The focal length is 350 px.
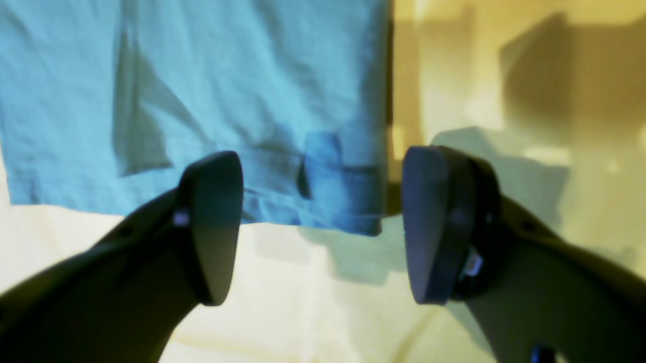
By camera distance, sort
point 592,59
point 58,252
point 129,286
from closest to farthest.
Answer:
point 129,286 < point 592,59 < point 58,252

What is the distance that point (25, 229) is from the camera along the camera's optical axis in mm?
298

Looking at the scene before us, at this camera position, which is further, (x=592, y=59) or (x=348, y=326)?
(x=348, y=326)

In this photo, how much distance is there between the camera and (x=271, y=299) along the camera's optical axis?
0.667ft

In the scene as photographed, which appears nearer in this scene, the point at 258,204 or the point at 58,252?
the point at 258,204

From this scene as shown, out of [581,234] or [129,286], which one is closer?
[129,286]

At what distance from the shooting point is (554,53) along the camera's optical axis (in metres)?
0.120

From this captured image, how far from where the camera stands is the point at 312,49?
14.9 cm

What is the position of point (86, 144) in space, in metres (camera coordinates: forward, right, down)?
(0.224, -0.148, -0.023)

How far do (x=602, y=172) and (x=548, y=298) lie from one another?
0.293ft

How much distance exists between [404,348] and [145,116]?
7.38 inches

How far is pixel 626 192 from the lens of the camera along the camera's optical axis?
12.6 centimetres

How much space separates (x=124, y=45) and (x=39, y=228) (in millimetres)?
195

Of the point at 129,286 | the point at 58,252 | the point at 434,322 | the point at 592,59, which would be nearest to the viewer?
the point at 129,286

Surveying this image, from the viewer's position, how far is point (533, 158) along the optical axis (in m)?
0.134

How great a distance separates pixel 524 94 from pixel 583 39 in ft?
0.078

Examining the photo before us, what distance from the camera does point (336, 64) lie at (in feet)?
0.483

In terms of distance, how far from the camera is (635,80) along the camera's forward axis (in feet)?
0.375

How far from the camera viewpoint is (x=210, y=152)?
7.31 inches

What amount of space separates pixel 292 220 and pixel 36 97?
0.192m

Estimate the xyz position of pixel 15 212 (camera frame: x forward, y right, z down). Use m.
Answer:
(0.297, -0.257, 0.026)

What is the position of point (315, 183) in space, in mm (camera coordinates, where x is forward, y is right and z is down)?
(167, -4, 1)

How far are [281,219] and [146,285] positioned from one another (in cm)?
10.4
